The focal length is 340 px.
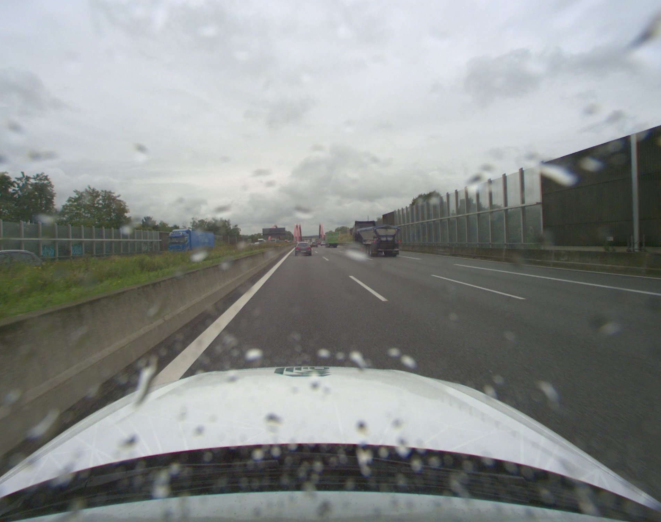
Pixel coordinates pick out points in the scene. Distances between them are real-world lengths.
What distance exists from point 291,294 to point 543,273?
11.5 meters

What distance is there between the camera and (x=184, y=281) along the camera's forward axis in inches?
255

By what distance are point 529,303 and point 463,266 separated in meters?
11.6

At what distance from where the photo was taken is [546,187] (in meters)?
22.6

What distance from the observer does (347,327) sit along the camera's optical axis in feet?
19.6

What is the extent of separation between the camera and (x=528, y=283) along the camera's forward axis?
12.1 m

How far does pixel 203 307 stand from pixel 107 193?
60.1 metres

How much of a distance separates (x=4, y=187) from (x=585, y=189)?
6938 cm

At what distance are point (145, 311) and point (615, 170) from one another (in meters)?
22.0

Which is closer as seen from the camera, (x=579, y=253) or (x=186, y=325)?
(x=186, y=325)

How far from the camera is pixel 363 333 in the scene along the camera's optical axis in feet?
18.6

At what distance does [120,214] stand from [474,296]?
5983 centimetres

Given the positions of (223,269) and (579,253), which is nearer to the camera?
(223,269)

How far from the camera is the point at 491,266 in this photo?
64.1ft

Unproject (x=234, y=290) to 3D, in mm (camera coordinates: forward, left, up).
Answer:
(10446, 3104, -921)

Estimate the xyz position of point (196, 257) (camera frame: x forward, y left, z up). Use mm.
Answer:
(13900, 5851, 156)

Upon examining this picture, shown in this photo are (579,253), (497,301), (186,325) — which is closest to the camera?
(186,325)

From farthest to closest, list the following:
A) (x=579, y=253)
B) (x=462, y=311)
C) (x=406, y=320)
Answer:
1. (x=579, y=253)
2. (x=462, y=311)
3. (x=406, y=320)

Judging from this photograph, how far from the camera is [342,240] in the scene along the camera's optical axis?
78971mm

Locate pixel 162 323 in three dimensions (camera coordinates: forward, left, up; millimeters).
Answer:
(5228, 2730, -992)

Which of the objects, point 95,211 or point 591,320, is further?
point 95,211

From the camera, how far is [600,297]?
9.39 m

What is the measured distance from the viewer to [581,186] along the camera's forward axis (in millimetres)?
20031
